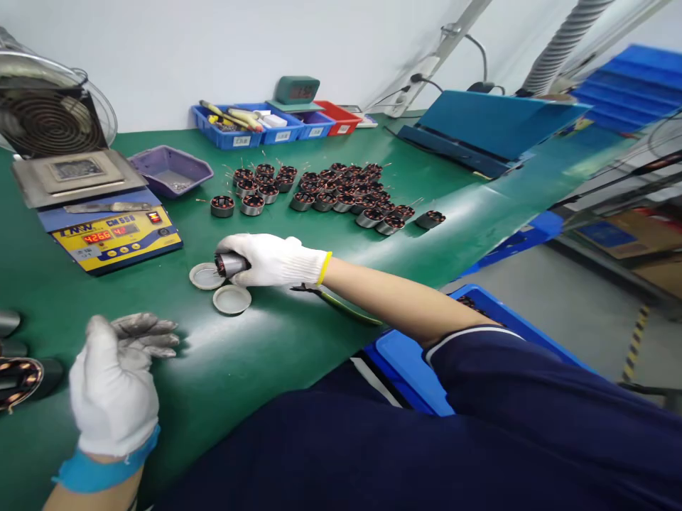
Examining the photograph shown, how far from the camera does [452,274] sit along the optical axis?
1.734 feet

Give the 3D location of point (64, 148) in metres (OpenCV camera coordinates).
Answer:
(-0.390, -0.215, 0.202)

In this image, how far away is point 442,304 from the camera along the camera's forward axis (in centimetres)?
29.1

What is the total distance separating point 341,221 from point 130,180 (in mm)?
414

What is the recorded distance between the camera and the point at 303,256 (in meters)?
0.255

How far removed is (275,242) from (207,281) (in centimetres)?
13.6

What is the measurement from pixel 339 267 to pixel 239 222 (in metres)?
0.282

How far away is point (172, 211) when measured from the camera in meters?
0.361

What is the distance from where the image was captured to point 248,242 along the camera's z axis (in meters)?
0.242

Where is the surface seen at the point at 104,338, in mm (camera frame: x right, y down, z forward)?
(-167, 83, 113)

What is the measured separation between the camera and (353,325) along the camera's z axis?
0.354 meters

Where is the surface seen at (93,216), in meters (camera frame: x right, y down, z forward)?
(-0.296, -0.067, 0.186)

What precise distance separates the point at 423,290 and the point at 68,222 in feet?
1.384

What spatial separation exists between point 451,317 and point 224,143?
0.650 metres

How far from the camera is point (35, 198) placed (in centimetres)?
15.1

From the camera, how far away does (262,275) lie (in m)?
0.248

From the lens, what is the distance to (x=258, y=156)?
600 mm
